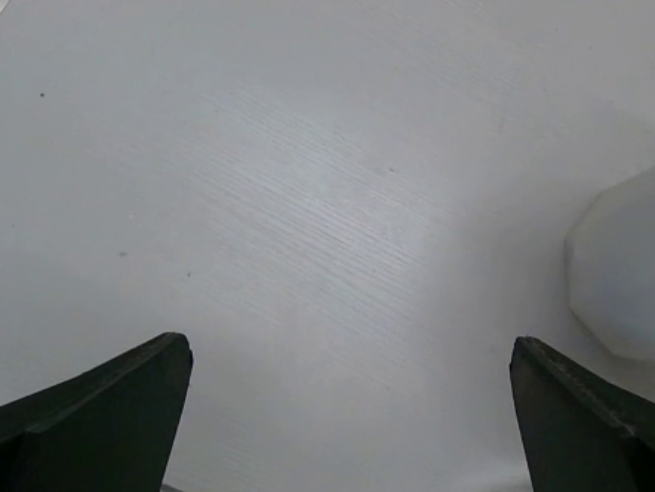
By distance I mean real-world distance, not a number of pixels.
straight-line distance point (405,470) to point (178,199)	274 mm
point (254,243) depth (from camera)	452 mm
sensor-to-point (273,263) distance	453 mm
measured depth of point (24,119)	432 mm
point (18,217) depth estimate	423 mm
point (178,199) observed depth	445 mm
